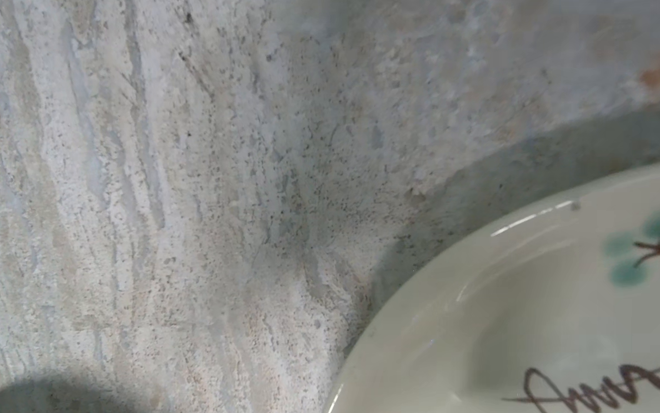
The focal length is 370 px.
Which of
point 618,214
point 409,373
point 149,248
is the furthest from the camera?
point 149,248

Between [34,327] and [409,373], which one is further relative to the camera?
[34,327]

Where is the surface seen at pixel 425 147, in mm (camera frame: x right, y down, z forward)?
(29, -17, 121)

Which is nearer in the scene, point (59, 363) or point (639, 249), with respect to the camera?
point (639, 249)

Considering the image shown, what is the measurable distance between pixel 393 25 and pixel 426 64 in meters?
0.015

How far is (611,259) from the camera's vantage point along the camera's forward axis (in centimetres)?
10.4

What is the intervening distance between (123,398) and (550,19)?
0.202 m

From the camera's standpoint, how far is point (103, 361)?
156mm

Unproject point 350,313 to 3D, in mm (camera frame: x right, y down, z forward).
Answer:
(7, 35, 130)

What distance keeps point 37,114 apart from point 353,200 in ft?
0.465

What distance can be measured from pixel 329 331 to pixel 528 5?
4.34 inches

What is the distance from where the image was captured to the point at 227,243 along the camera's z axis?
5.48 inches

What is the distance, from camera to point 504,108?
115mm

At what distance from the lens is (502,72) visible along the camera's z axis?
0.115 metres

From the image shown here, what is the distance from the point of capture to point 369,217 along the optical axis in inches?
4.99

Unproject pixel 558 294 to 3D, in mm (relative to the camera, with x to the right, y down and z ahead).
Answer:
(63, 23, 108)

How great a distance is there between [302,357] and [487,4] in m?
0.120

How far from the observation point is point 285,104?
131mm

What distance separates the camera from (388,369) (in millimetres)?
122

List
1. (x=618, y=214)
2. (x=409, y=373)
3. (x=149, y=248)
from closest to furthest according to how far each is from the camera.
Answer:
(x=618, y=214) < (x=409, y=373) < (x=149, y=248)

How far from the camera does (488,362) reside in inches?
4.72

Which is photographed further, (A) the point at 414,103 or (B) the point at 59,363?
(B) the point at 59,363
